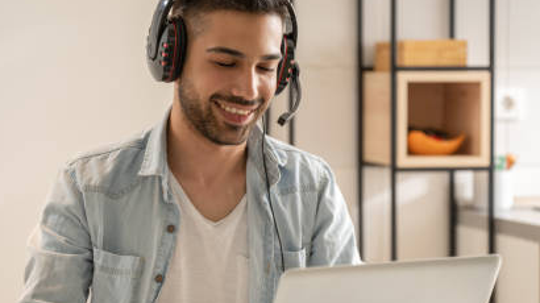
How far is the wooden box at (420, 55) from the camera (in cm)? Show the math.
Endpoints: (373, 57), (467, 51)
Actual span ~ 26.8 cm
Span in pixels = sqrt((467 - 373)**2 + (57 - 51)**2) = 94 px
Focal length ~ 940 px
Depth = focal length * actual span / span in pixels = 940 * 26.8 / 94 = 268.0 cm
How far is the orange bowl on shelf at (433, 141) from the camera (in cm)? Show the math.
Endpoints: (406, 141), (465, 141)
Actual span ~ 17.1 cm
Span in pixels = 465 - 406 = 59 px
Depth = focal length * actual span / span in pixels = 940 * 17.1 / 59 = 272.4 cm
